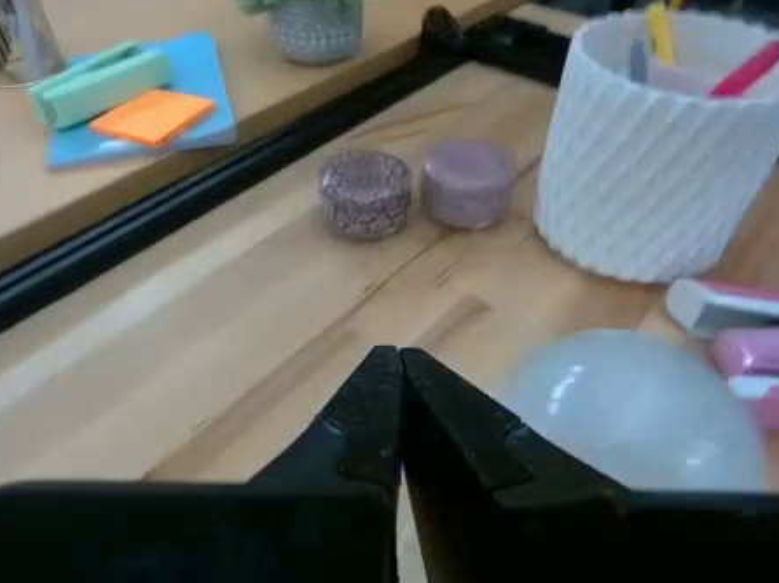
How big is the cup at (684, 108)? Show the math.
Physical size: about 16.0 cm
Edge pixels: (642, 280), (708, 14)
Size in pixels = sqrt((708 - 642)^2 + (280 - 14)^2) = 274 px
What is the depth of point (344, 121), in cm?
48.7
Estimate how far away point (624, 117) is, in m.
0.285
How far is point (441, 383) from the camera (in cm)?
8.8
